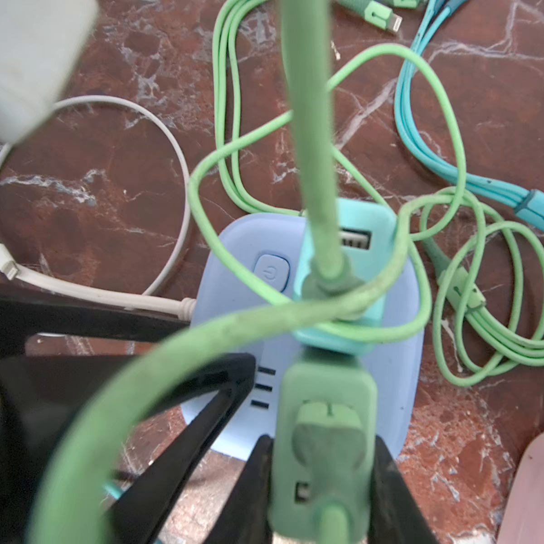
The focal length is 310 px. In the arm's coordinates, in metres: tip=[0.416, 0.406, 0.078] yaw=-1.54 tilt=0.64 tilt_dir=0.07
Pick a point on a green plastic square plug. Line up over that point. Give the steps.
Green plastic square plug: at (324, 405)
Where the gripper would land: (311, 449)
Offset right in the image ≈ 0.003 m
Offset up in the image ≈ 0.016 m
Image right, in the arm's axes = (cos(yaw), sin(yaw)) = (cos(-1.54), sin(-1.54)) = (0.031, -1.000)
Image up, in the arm's axes = (-sin(yaw), cos(yaw)) = (1.000, 0.031)
Move = offset right * image right + offset up * image up = 0.003 * (0.031, -1.000) + 0.016 * (1.000, 0.031) = (0.016, -0.003) m
New position = tip + move = (0.416, 0.406) + (0.016, -0.003) = (0.432, 0.403) m
Length of the move = sqrt(0.016^2 + (-0.003)^2) = 0.016 m
Lined up to begin with (within 0.02 m)? 0.016 < 0.02, so yes
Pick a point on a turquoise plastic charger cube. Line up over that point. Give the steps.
Turquoise plastic charger cube: at (379, 221)
Where the gripper would land: (311, 449)
Offset right in the image ≈ 0.020 m
Offset up in the image ≈ 0.061 m
Image right, in the arm's axes = (cos(yaw), sin(yaw)) = (cos(-1.54), sin(-1.54)) = (0.031, -1.000)
Image up, in the arm's axes = (-sin(yaw), cos(yaw)) = (1.000, 0.031)
Move = offset right * image right + offset up * image up = 0.020 * (0.031, -1.000) + 0.061 * (1.000, 0.031) = (0.062, -0.018) m
New position = tip + move = (0.416, 0.406) + (0.062, -0.018) = (0.478, 0.388) m
Length of the move = sqrt(0.062^2 + (-0.018)^2) = 0.065 m
Lined up to begin with (within 0.02 m)? 0.065 >= 0.02, so no
